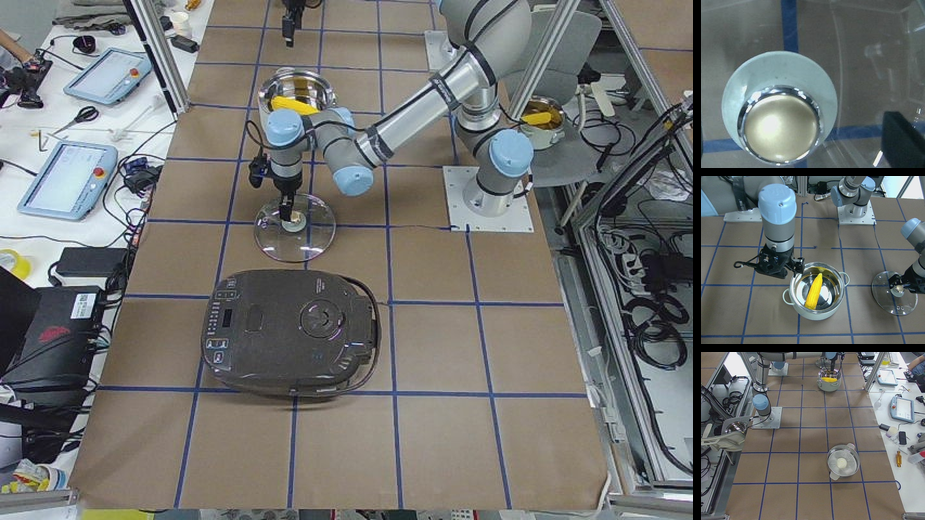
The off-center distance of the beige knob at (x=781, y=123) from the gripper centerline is 0.6 cm to the left.
